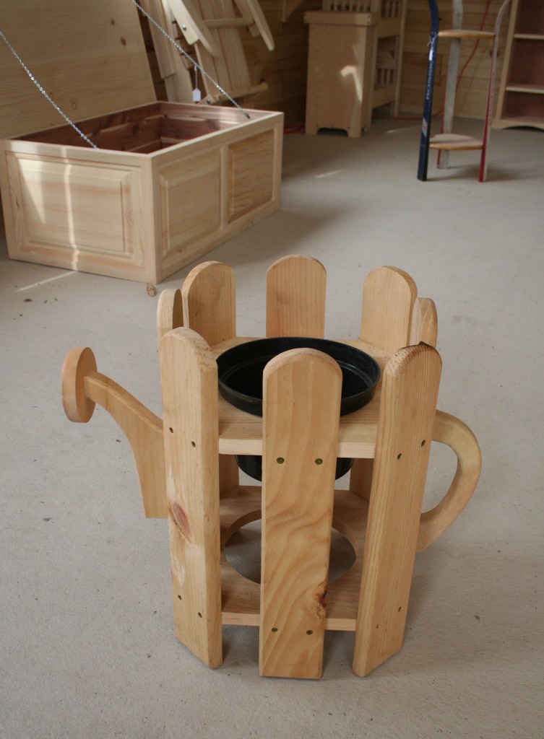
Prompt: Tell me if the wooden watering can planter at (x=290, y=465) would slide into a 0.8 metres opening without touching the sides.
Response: yes

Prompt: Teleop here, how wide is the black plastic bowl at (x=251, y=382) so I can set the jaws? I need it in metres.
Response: I'd say 0.213 metres.

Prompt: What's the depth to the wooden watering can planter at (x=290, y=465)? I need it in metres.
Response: Somewhere near 1.390 metres.

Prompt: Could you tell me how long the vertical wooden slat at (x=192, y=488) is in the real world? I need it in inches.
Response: Roughly 16.3 inches.

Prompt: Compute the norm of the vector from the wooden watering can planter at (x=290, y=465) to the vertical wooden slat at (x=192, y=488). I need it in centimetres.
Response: Estimated: 13.5 centimetres.

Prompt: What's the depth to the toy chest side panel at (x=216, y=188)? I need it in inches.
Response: The camera is 122.8 inches from the toy chest side panel at (x=216, y=188).

